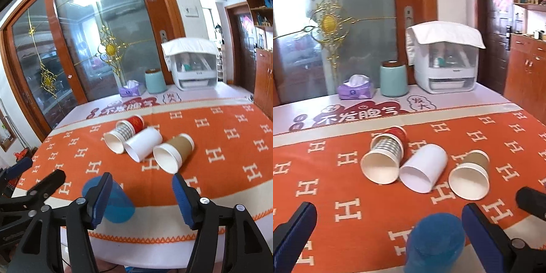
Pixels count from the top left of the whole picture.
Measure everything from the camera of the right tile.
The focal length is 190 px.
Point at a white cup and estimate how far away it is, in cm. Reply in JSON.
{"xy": [424, 168], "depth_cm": 31.6}
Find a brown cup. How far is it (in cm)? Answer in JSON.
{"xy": [471, 175], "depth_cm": 30.9}
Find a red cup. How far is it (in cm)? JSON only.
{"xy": [397, 134], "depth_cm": 40.0}
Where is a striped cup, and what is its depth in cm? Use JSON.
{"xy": [383, 161], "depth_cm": 34.8}
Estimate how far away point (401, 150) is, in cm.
38.0
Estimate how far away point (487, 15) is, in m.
2.418
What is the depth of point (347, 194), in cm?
34.5
